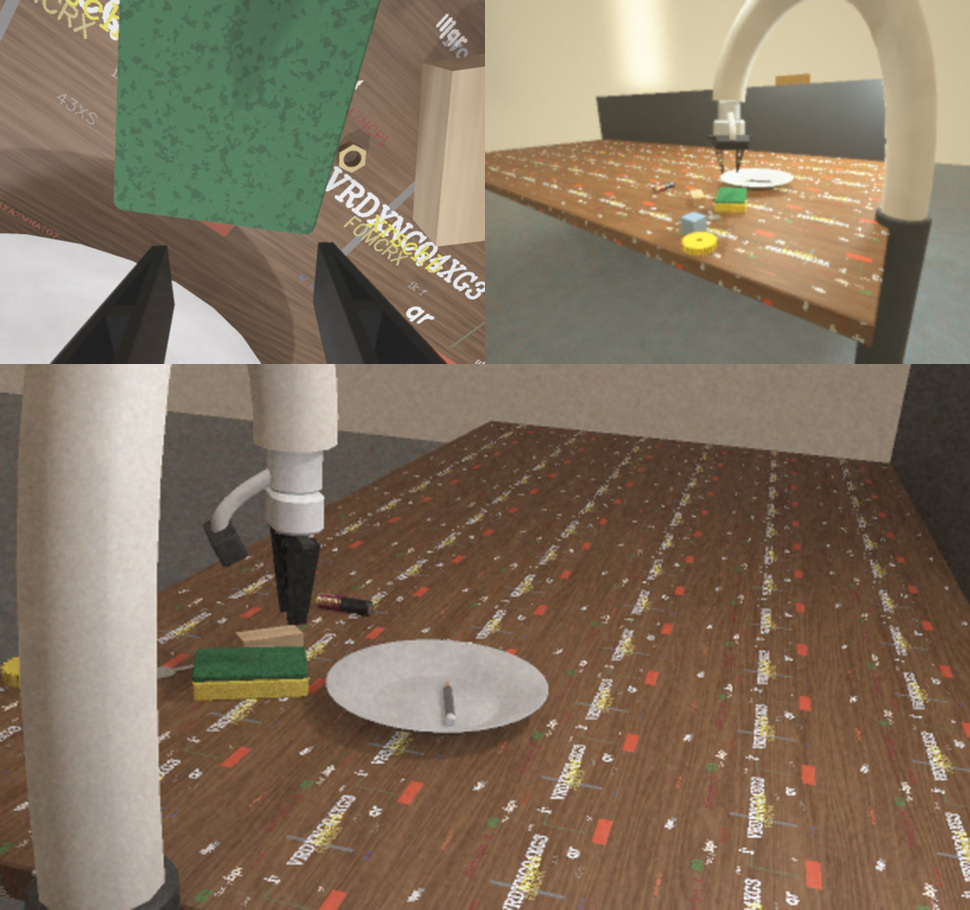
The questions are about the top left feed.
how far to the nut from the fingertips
76 mm.
